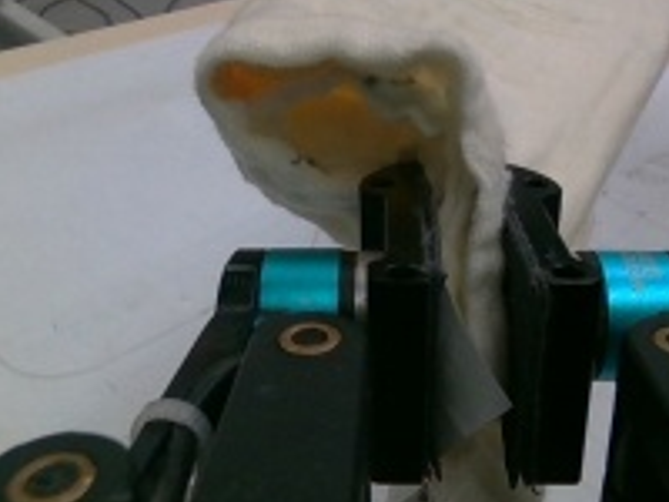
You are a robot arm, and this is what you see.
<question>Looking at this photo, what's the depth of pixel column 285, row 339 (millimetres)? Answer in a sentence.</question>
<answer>The estimated depth of pixel column 285, row 339 from the camera is 72 mm.</answer>
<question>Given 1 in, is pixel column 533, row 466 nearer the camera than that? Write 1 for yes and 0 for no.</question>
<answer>0</answer>
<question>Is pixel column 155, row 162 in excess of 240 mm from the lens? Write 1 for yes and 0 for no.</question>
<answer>1</answer>
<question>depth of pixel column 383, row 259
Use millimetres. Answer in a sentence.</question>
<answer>Relative to the camera, pixel column 383, row 259 sits at a depth of 84 mm.</answer>
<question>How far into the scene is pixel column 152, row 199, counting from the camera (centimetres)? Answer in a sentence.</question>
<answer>Pixel column 152, row 199 has a depth from the camera of 34.9 cm.</answer>
